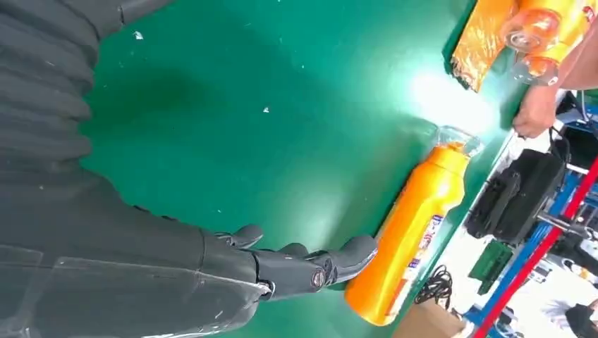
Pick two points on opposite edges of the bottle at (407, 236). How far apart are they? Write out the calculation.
True size ≈ 29.3 cm
Edges: (362, 317), (466, 134)
Apparent size = sqrt((466 - 362)^2 + (317 - 134)^2) = 210 px
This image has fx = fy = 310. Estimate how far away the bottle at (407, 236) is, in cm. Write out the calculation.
Depth = focal length * true size / apparent size = 310 * 29.3 / 210 = 43.3 cm
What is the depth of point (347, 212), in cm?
39.2
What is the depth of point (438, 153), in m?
0.423
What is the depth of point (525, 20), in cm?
38.9
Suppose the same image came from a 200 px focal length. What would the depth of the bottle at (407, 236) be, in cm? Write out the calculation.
Depth = focal length * true size / apparent size = 200 * 29.3 / 210 = 27.9 cm
